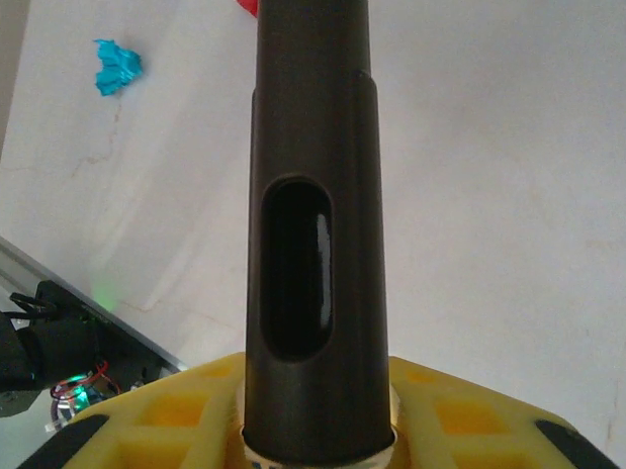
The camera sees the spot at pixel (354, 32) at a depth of 6.7 cm.
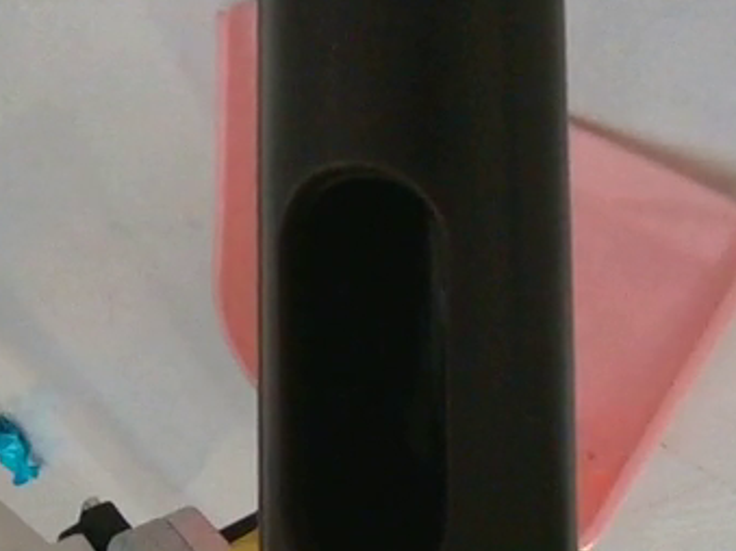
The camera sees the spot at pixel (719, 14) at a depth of 15.7 cm.
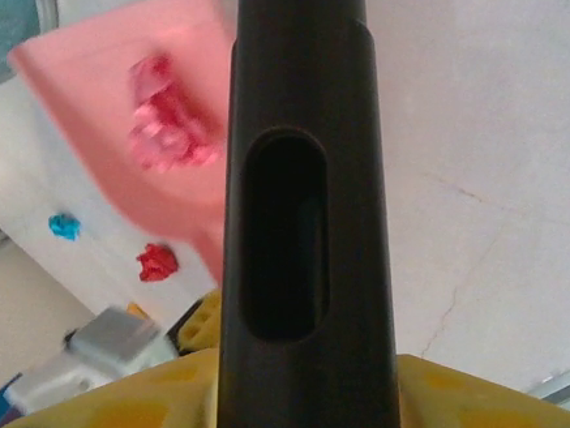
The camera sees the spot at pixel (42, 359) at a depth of 87.8 cm.
